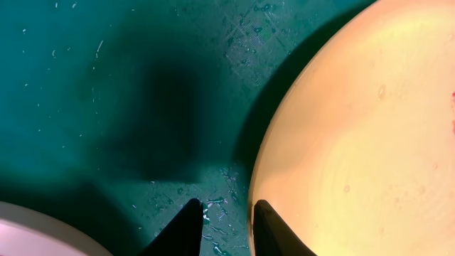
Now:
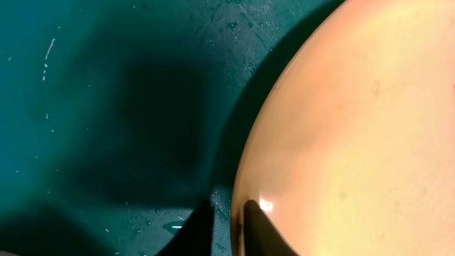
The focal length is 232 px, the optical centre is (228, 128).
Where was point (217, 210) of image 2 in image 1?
[232, 194]
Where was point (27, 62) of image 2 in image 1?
[82, 52]
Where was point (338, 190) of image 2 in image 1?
[343, 184]
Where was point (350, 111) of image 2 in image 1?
[356, 111]
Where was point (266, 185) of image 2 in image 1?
[278, 175]
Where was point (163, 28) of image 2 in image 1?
[198, 29]
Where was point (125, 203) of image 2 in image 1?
[152, 182]
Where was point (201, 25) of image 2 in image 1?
[231, 28]
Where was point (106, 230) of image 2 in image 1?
[134, 205]
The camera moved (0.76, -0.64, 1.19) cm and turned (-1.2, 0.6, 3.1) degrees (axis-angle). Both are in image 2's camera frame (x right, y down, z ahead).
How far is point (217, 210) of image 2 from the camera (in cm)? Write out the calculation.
Match in image 1: (232, 194)
Lens distortion: small
Corrected for the turn = (232, 194) rotated by (1.2, -0.6, -3.1) degrees = (233, 189)
Parallax in y = 189 - 210 = -21 px
Pixels from centre = 189 - 128 = 61 px
Depth = (focal length * move down - pixels from centre * move ahead) / parallax = (232 * (-0.64) - 61 * 1.19) / (-21) = (-148.48 - 72.59) / (-21) = -221.07 / (-21) = 10.5 cm
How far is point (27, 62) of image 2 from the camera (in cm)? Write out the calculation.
Match in image 1: (82, 52)
Lens distortion: small
Corrected for the turn = (82, 52) rotated by (1.2, -0.6, -3.1) degrees = (73, 54)
Parallax in x = 73 - 27 = 46 px
Pixels from centre = 73 - 228 = -155 px
Depth = (focal length * move right - pixels from centre * move ahead) / parallax = (232 * 0.76 - (-155) * 1.19) / 46 = (176.32 - (-184.45)) / 46 = 360.77 / 46 = 7.8 cm
